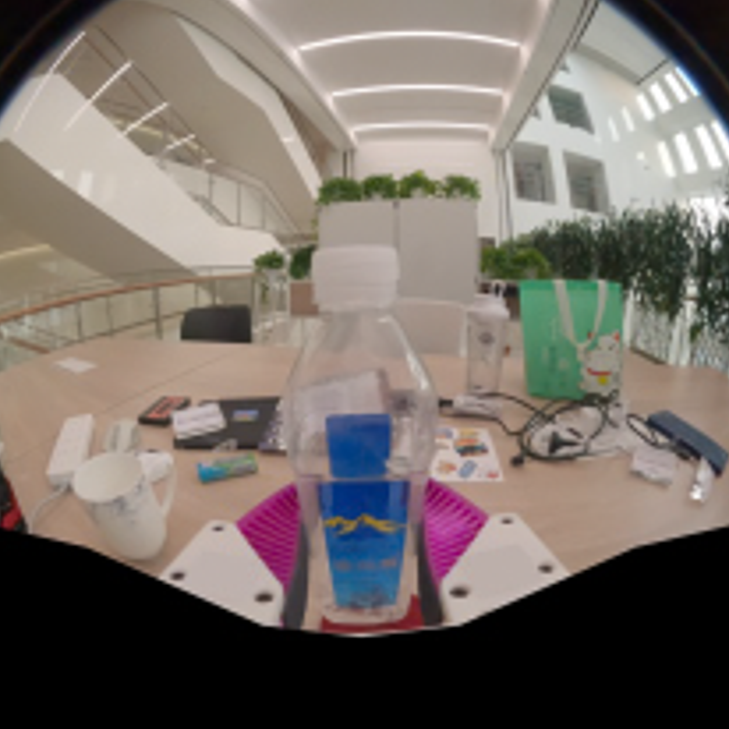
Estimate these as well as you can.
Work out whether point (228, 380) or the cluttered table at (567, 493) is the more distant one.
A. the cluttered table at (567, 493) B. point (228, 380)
B. point (228, 380)

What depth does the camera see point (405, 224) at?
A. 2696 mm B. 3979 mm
A. 2696 mm

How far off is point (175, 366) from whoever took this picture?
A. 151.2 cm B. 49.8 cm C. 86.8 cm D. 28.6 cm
C. 86.8 cm

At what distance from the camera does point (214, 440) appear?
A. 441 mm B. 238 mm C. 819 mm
A. 441 mm

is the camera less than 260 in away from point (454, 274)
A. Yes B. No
A. Yes

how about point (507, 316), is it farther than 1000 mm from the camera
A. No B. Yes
A. No

